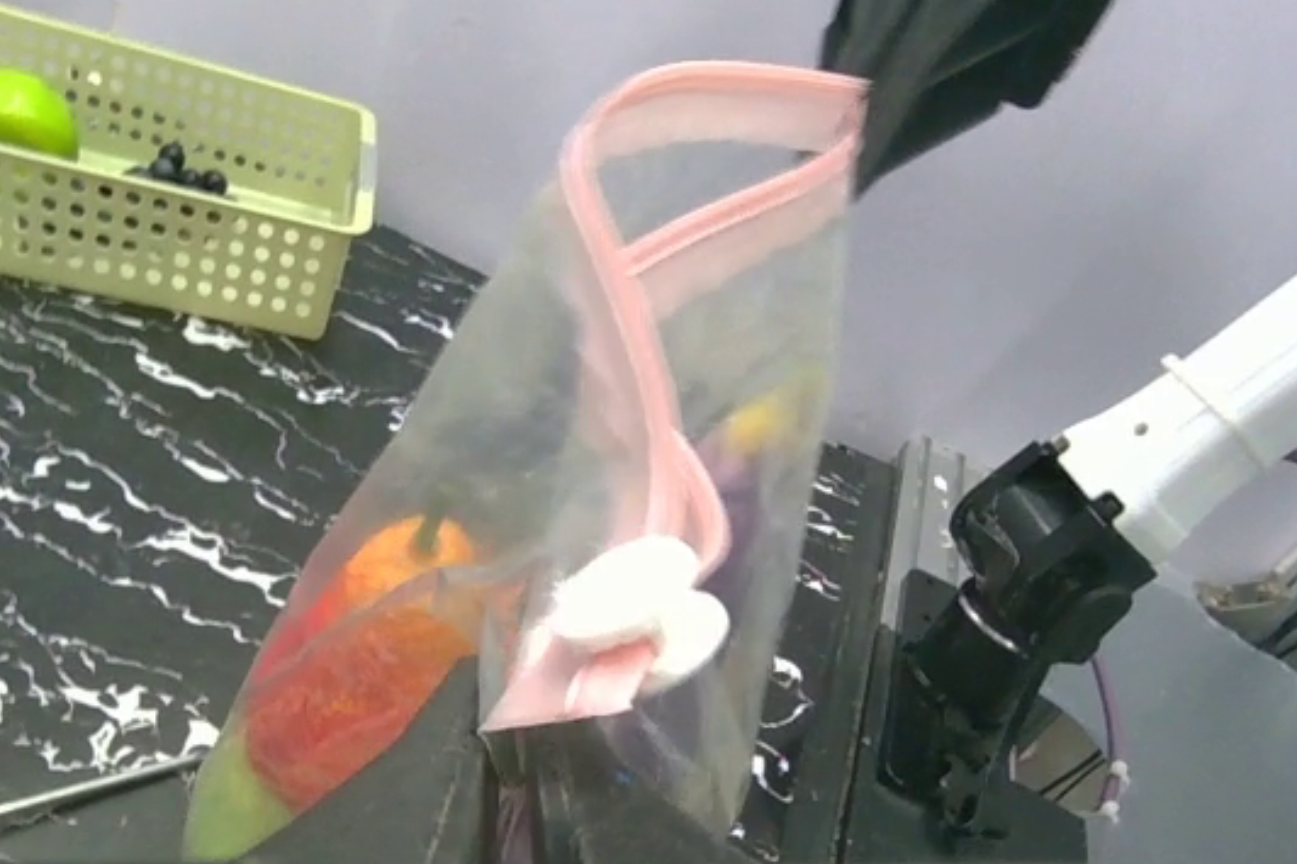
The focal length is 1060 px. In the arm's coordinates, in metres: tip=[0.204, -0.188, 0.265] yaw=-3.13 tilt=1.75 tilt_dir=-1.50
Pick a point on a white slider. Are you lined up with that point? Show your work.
White slider: at (636, 612)
Going straight down, the gripper lands: below the image
Gap right in the image ≈ 0.000 m
Gap up in the image ≈ -0.029 m, ignoring height (the point only appears above the landing spot because of the viewpoint)
Image right, in the arm's axes = (cos(yaw), sin(yaw)) = (cos(-3.13), sin(-3.13)) = (-1.000, -0.012)
Image up, in the arm's axes = (-sin(yaw), cos(yaw)) = (0.012, -1.000)
Move = gap right * image right + gap up * image up = 0.000 * (-1.000, -0.012) + (-0.029) * (0.012, -1.000) = (0.000, 0.029) m
New position = tip + move = (0.204, -0.188) + (0.000, 0.029) = (0.204, -0.159) m
Distance to move = sqrt(0.000^2 + 0.029^2) = 0.029 m
Lined up (within 0.02 m)? 0.029 >= 0.02, so no
